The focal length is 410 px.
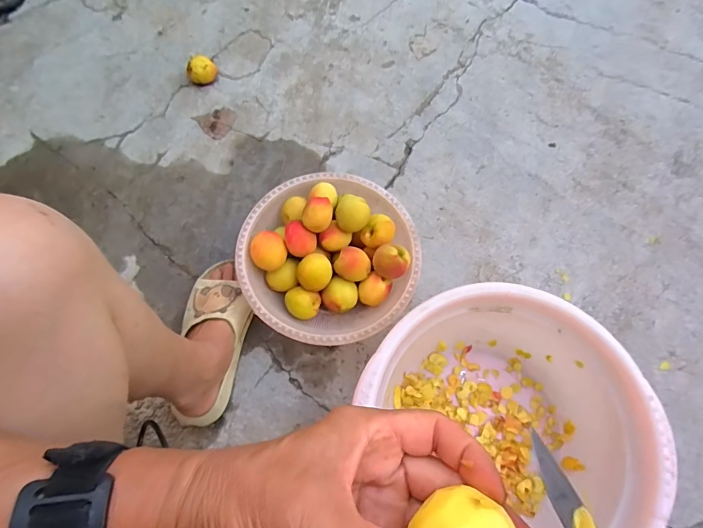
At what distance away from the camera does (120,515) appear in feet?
0.58

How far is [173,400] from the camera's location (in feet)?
1.67

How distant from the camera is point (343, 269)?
2.028ft

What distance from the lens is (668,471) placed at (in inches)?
19.22

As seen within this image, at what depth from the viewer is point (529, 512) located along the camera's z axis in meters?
0.58

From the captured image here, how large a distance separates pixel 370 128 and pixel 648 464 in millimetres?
675

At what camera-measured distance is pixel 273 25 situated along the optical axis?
0.89 meters

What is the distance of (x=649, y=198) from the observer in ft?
2.56

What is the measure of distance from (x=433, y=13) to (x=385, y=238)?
1.992 ft

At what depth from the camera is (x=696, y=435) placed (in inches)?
25.10

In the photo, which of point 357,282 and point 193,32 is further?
point 193,32

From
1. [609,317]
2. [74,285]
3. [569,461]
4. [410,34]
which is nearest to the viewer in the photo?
[74,285]

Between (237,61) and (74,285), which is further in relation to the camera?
(237,61)

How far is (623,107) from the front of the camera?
2.788 ft

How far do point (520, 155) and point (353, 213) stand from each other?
400mm

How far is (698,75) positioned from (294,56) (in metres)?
0.87

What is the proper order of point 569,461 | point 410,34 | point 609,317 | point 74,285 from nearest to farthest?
1. point 74,285
2. point 569,461
3. point 609,317
4. point 410,34

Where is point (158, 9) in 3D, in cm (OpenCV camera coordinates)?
(-41.5, -54.6, 88.7)

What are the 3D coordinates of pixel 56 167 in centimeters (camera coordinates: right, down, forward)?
(-53.2, -17.3, 74.3)

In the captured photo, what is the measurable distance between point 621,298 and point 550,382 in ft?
0.69

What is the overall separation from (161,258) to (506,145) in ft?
2.21

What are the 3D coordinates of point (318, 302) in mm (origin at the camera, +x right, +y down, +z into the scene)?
(-52, 60, 645)
